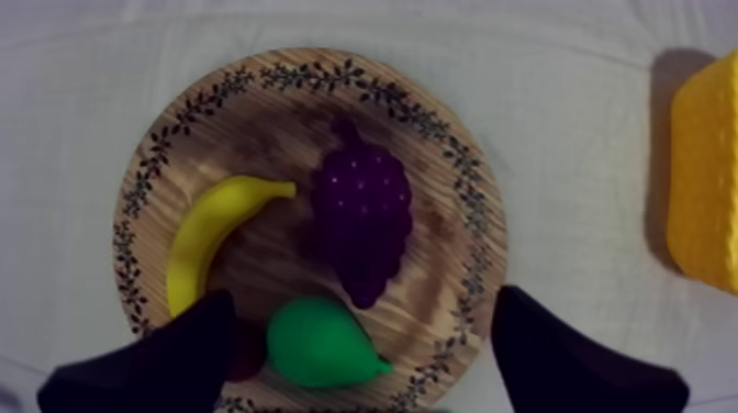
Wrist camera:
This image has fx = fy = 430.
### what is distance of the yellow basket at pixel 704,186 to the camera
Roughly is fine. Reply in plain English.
The yellow basket at pixel 704,186 sits 261 millimeters from the camera.

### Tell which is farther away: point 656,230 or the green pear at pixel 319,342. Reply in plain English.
Of the two, point 656,230 and the green pear at pixel 319,342, the farther is point 656,230.

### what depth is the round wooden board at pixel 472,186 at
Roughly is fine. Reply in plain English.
From the lens, the round wooden board at pixel 472,186 is about 304 millimeters away.

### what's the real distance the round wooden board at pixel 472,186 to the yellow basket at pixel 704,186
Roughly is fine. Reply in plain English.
The round wooden board at pixel 472,186 and the yellow basket at pixel 704,186 sit about 189 millimeters from each other.

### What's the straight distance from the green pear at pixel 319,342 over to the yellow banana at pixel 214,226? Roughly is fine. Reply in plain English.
Going straight from the green pear at pixel 319,342 to the yellow banana at pixel 214,226 covers 105 millimeters.

